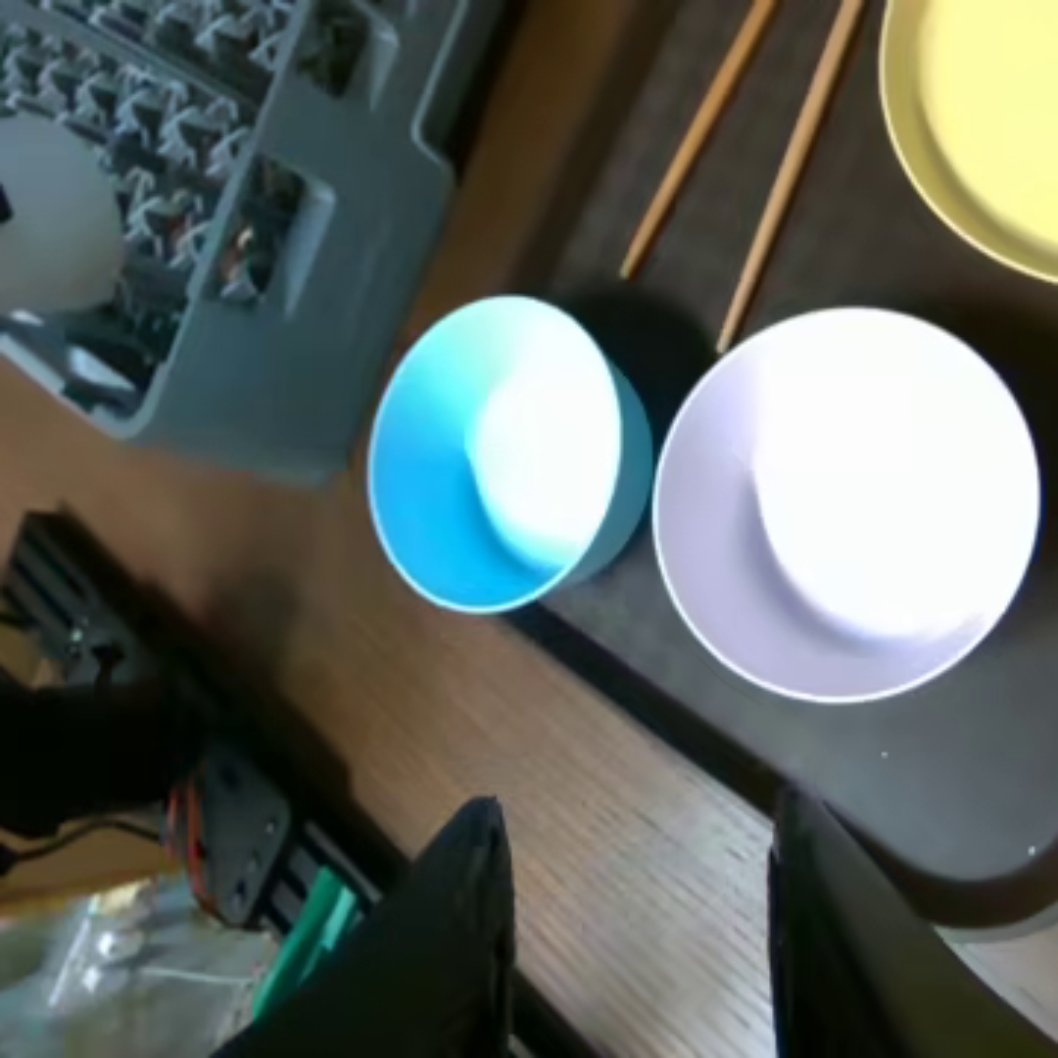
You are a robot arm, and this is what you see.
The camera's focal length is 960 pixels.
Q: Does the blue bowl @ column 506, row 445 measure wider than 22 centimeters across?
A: no
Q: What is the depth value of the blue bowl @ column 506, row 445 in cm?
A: 40.8
